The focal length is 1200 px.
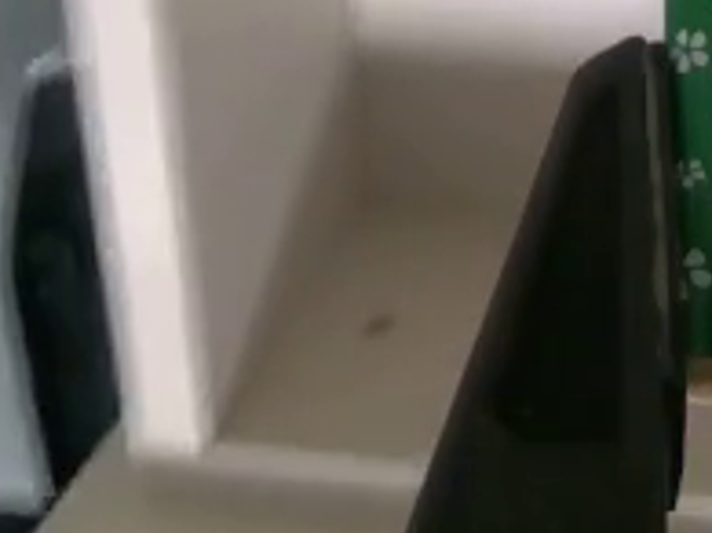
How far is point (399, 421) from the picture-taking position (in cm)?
32.0

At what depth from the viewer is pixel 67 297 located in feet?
2.221

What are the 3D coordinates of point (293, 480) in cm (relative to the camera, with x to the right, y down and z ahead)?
(-1.3, 5.1, 31.1)

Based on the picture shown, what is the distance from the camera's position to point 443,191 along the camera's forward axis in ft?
1.301

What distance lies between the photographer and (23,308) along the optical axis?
26.45 inches

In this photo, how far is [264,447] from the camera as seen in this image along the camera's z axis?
1.026 feet

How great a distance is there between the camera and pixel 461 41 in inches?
14.75

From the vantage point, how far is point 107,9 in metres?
0.249

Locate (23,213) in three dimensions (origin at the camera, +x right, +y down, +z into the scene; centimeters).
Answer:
(-16.3, -2.9, 66.3)

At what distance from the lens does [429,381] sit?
332 mm

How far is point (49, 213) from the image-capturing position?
2.199 ft
